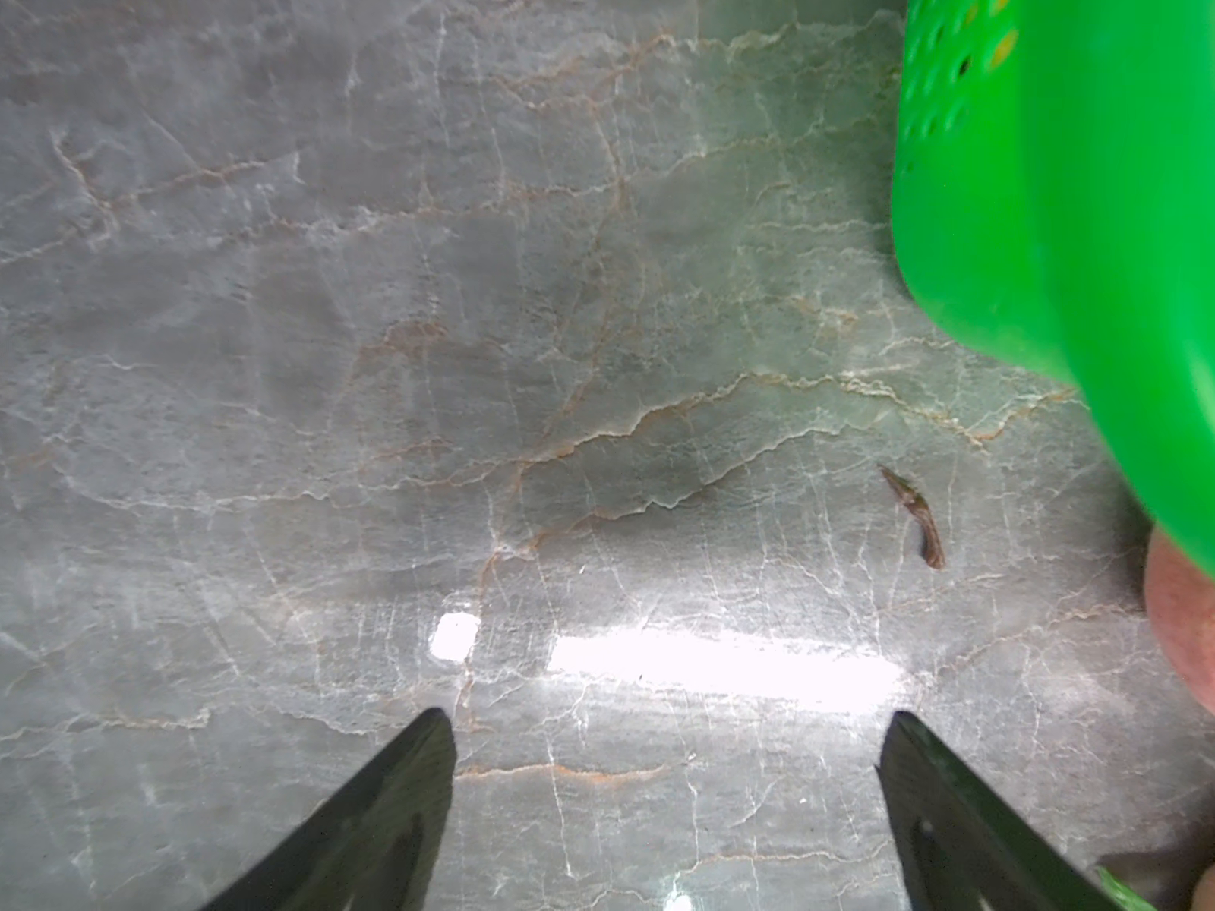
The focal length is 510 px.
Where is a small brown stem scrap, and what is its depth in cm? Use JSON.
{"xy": [909, 498], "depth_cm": 14.1}
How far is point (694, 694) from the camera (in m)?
0.146
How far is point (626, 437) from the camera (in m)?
0.132
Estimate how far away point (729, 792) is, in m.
0.153
